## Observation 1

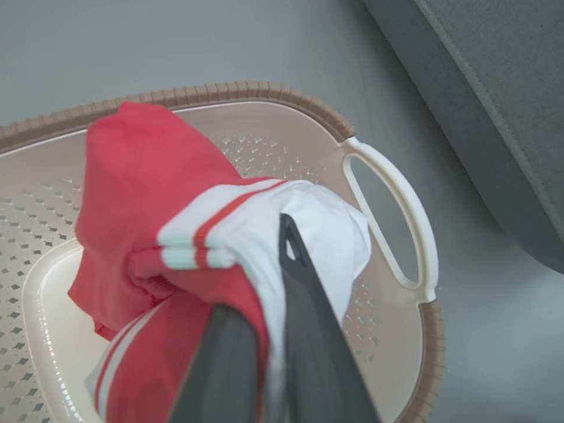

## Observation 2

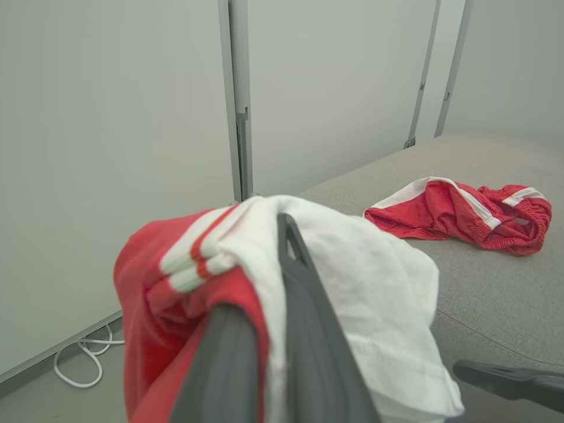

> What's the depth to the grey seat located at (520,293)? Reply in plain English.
I'd say 38cm.
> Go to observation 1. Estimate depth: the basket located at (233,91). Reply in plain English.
19cm or so.
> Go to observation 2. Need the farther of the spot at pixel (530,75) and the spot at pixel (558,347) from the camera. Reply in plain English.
The spot at pixel (530,75) is more distant.
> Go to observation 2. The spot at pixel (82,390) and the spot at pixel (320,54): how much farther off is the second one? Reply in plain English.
I'd say 25cm.
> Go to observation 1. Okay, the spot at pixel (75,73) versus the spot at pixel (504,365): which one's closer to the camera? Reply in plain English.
The spot at pixel (75,73), it seems.
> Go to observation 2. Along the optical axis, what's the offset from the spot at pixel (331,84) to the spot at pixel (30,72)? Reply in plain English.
My estimate is -52cm.
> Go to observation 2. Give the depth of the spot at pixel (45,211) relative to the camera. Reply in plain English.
About 52cm.
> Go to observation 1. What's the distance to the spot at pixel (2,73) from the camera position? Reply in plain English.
It's about 30cm away.
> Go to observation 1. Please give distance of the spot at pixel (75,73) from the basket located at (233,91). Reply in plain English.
Best guess: 26cm.
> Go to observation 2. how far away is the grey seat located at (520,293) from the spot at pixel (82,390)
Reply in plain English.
Approximately 84cm.
